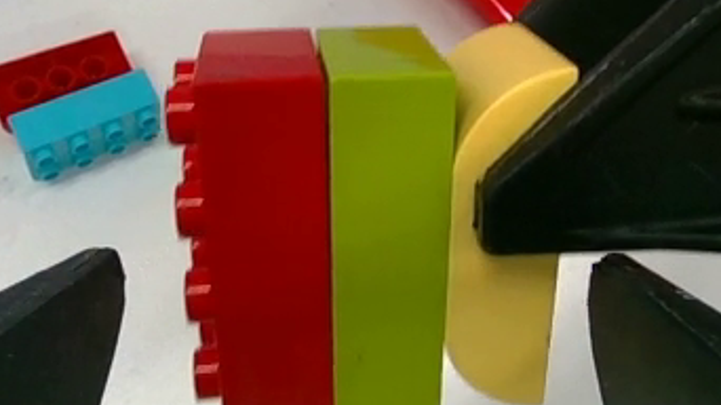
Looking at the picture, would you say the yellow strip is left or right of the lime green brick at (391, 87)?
right
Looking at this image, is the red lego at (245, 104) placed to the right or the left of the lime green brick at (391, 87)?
left
